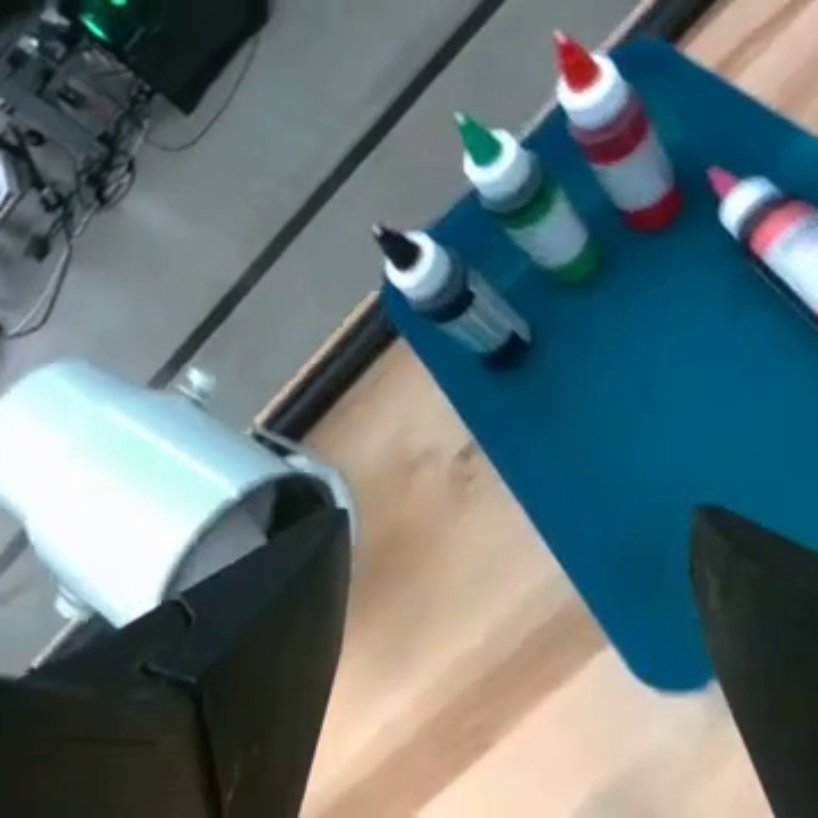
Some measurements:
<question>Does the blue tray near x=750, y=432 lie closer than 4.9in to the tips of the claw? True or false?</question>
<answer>False.</answer>
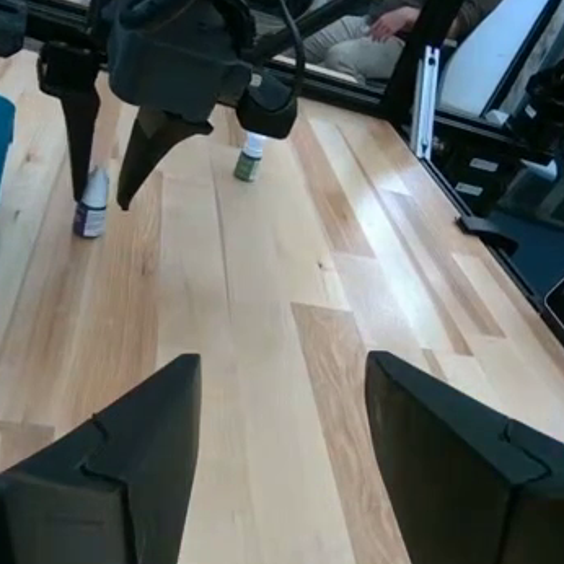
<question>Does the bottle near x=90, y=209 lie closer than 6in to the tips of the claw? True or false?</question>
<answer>False.</answer>
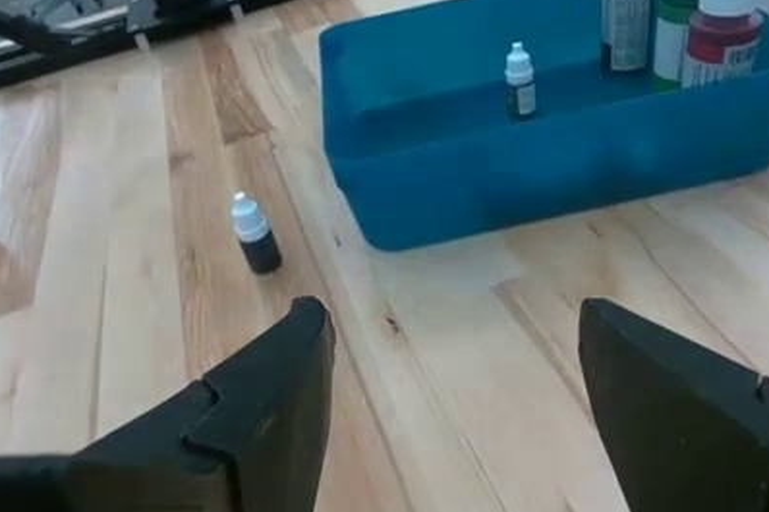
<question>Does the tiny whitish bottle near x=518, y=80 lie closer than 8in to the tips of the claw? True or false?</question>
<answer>False.</answer>
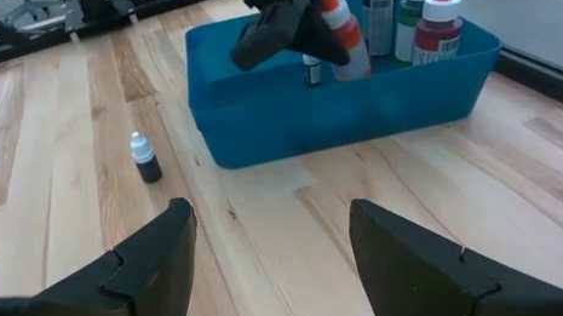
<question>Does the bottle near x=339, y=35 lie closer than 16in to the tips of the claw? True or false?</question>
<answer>True.</answer>
